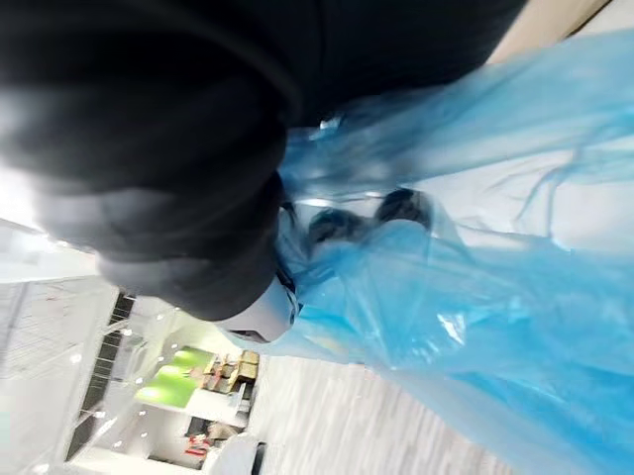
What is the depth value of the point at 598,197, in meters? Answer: The point at 598,197 sits about 0.194 m away.
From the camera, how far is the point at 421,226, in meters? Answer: Its depth is about 0.126 m.
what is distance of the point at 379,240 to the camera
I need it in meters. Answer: Roughly 0.120 m from the viewpoint.
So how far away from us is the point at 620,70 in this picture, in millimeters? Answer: Approximately 170 mm.
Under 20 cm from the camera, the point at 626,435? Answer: yes
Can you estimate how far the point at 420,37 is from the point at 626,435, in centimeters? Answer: 15.5 cm
